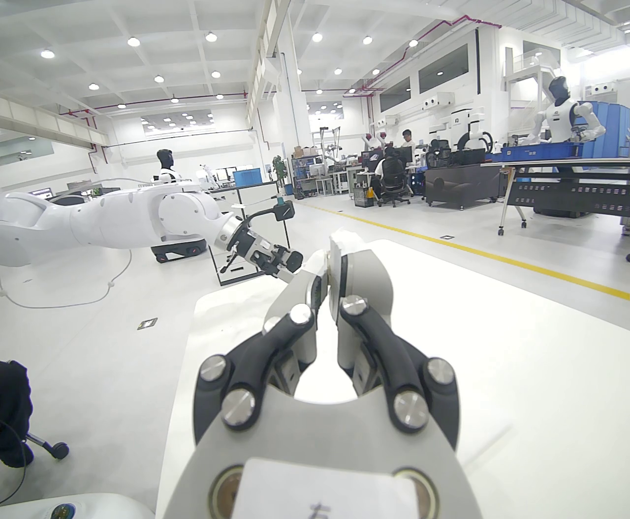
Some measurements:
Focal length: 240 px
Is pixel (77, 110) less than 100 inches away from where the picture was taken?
no
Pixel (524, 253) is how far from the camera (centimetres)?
200.2 centimetres
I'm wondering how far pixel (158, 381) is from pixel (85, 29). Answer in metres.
5.754 metres
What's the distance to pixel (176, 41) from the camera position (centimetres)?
425.6 centimetres
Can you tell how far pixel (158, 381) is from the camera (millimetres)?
1378 millimetres
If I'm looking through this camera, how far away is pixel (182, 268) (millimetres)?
3203 millimetres
